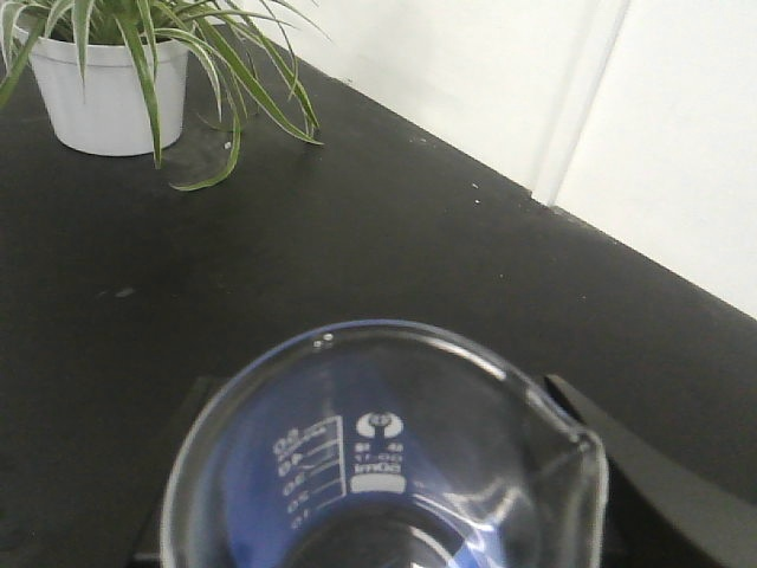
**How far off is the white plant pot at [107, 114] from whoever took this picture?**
63.9 centimeters.

